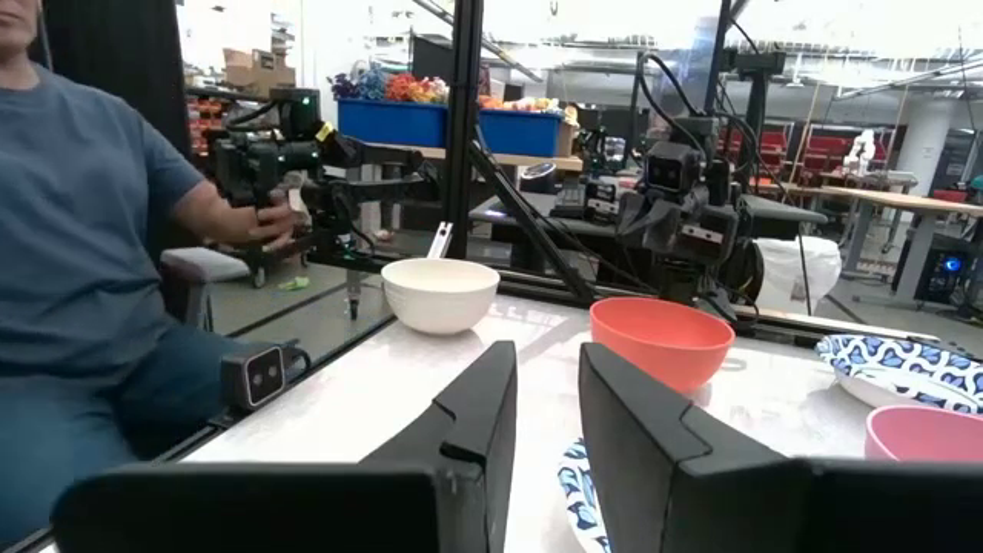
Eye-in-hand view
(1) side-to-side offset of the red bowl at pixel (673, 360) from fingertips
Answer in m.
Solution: 0.156 to the right
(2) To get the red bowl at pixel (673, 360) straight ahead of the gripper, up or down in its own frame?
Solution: down
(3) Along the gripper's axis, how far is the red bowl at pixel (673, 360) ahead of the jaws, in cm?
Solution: 31.7
